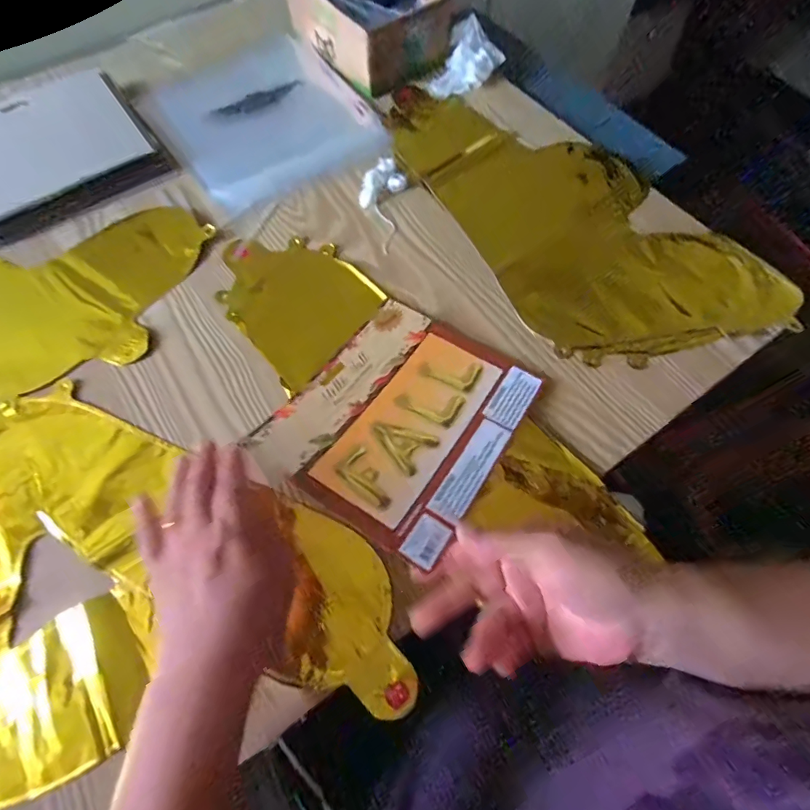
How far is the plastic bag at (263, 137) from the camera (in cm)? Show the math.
Edge pixels: (182, 164), (352, 90)
True span ≈ 22.4 cm
Span in the image = sqrt((352 - 182)^2 + (164 - 90)^2) = 185 px
Focal length ≈ 440 px
Distance from the camera = focal length * true span / span in the image = 440 * 22.4 / 185 = 53.3 cm
